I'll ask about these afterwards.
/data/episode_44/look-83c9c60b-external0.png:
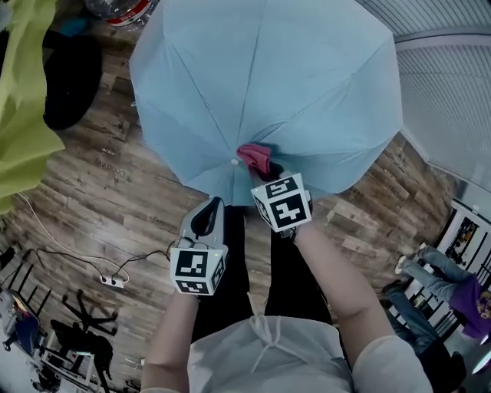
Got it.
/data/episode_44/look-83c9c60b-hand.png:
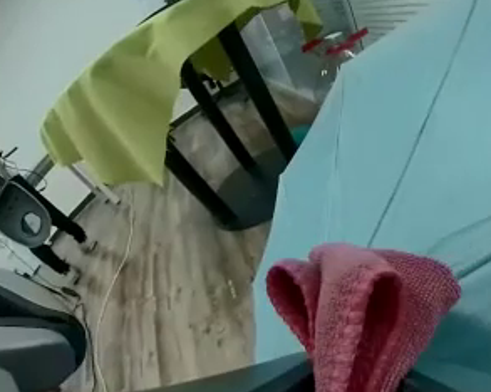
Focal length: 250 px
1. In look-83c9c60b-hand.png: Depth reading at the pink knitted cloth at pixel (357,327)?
~61 millimetres.
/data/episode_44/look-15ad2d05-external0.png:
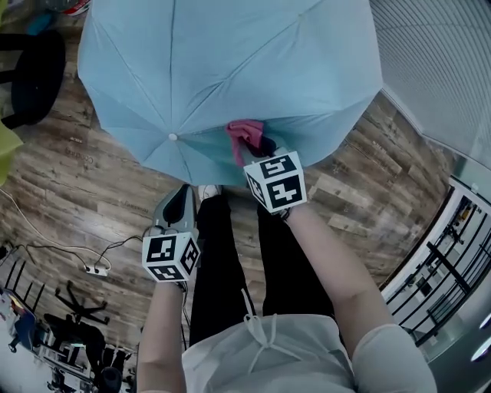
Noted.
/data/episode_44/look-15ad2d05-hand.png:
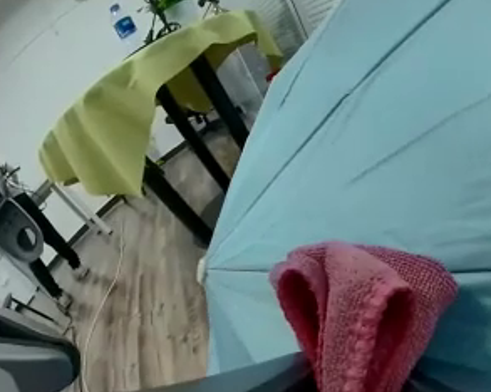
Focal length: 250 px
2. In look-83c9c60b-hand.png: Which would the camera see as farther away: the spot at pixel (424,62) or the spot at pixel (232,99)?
The spot at pixel (232,99).
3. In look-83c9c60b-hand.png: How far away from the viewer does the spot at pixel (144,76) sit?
~573 millimetres.
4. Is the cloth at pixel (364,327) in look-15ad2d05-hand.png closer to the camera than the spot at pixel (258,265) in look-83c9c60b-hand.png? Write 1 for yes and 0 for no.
1
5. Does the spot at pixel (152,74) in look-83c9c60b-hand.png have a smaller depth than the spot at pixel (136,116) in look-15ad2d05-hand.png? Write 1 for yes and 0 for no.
1
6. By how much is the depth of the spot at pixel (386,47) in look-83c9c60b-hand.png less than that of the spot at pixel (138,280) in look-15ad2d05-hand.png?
1315 millimetres.
